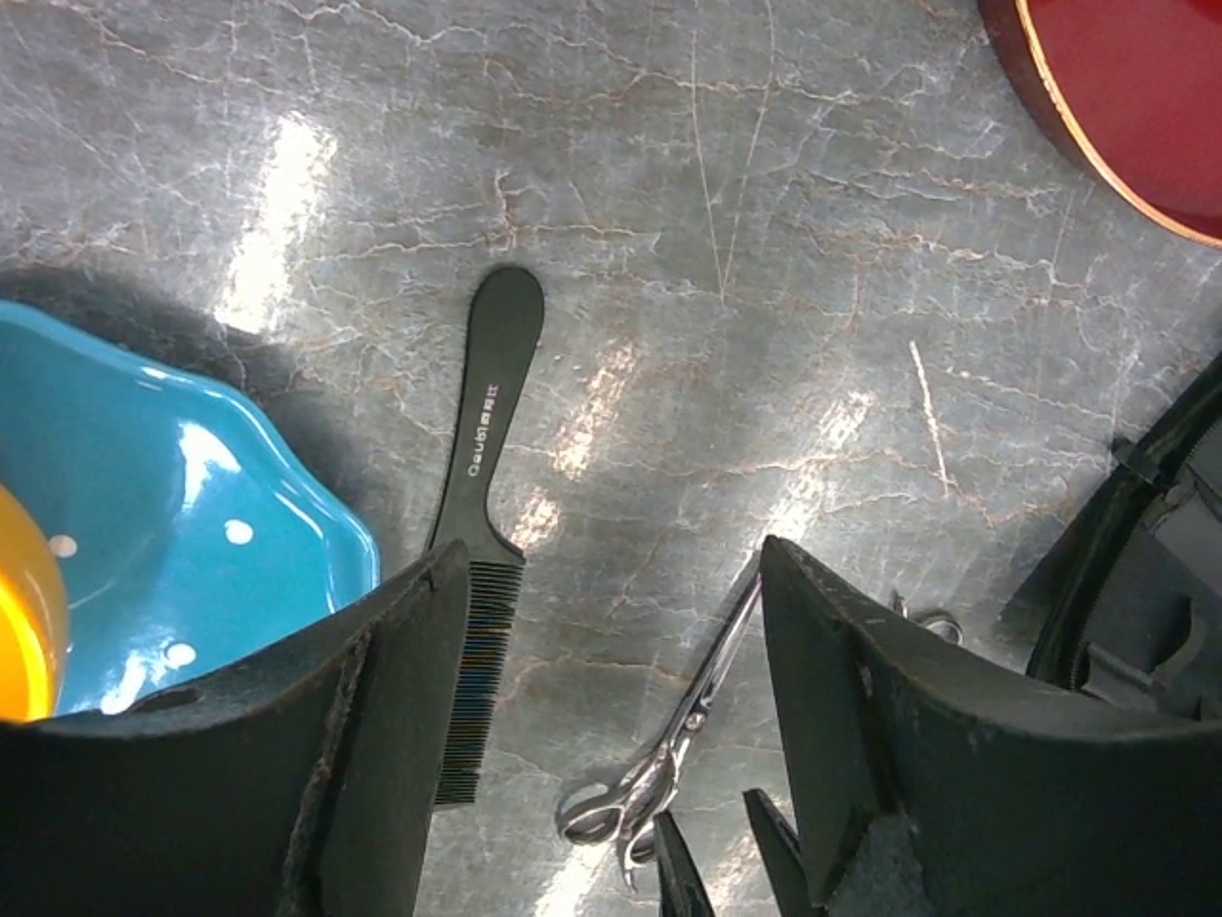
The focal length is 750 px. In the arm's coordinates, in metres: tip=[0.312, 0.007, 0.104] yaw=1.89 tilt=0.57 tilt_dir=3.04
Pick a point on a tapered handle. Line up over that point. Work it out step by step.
Tapered handle: pixel (482, 480)
Going straight down, the gripper lands at: (539, 415)
Gap right in the picture ≈ -0.019 m
Gap up in the picture ≈ -0.019 m
Picture right, in the arm's axes = (cos(yaw), sin(yaw)) = (cos(1.89), sin(1.89)) = (-0.314, 0.949)
Picture up, in the arm's axes = (-sin(yaw), cos(yaw)) = (-0.949, -0.314)
Move = gap right × picture right + gap up × picture up = -0.019 × (-0.314, 0.949) + (-0.019) × (-0.949, -0.314) = (0.024, -0.012) m
Target = tip + move = (0.312, 0.007) + (0.024, -0.012) = (0.336, -0.005) m
Distance to move = √(0.024² + (-0.012)²) = 0.027 m
Lined up before the move (within 0.02 m)? 0.027 ≥ 0.02, so no
